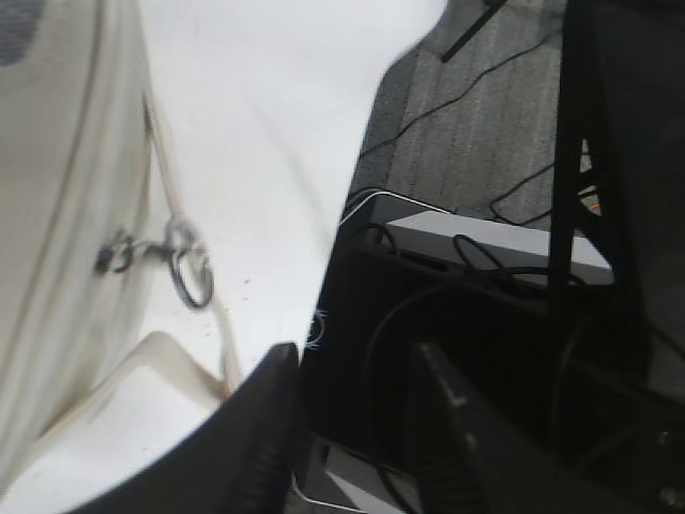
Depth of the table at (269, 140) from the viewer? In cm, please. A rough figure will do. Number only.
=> 26
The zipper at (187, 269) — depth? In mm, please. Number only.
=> 244
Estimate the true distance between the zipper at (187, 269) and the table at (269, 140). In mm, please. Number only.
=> 73
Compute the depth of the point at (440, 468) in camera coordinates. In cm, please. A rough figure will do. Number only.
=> 9
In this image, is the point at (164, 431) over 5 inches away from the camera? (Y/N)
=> Y
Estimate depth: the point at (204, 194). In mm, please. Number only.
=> 248
